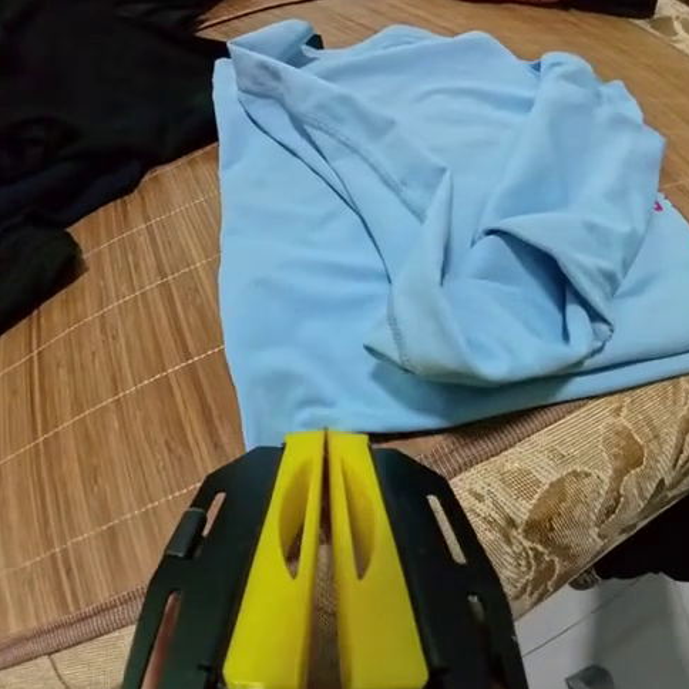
Q: What depth does the camera see the point at (93, 558) at? [millimetres] No need to be exact.
A: Close to 155 millimeters.
Q: Distance of the point at (624, 656) from the lens? [millimetres] No need to be exact.
A: The point at (624, 656) sits about 526 millimeters away.
Q: How far away from the viewer does the point at (652, 471) sit? [millimetres] No need to be exact.
A: It's 175 millimeters away.
Q: Which is further off, the point at (47, 168) or the point at (635, 383)?
A: The point at (47, 168).
Q: Give me the depth of the point at (637, 454). [millimetres] No need to be exact.
A: Close to 171 millimeters.
